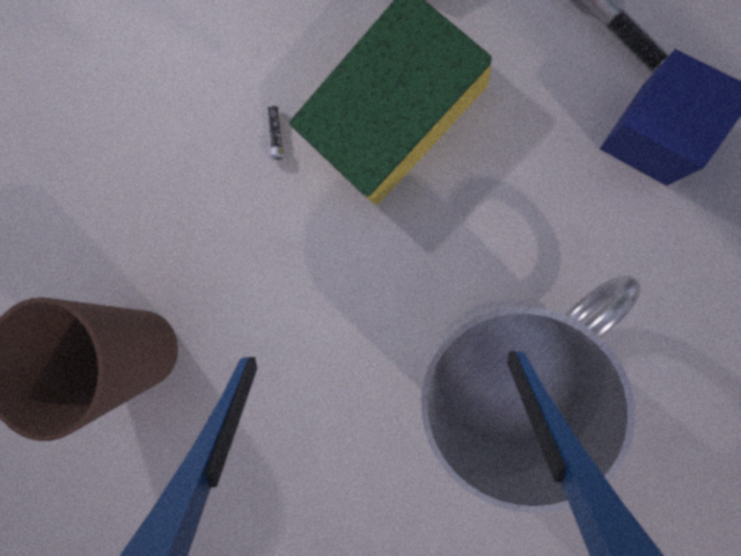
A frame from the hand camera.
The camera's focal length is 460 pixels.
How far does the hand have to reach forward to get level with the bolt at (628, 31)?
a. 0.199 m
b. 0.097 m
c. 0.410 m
a
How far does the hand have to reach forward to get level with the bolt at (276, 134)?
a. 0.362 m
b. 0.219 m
b
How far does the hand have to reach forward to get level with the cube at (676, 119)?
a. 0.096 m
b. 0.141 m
b
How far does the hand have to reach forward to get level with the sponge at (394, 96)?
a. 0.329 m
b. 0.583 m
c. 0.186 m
c
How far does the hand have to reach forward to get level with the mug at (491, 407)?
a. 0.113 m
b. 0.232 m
a
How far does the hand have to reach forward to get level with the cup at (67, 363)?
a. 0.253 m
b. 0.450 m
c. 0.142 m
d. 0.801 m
c
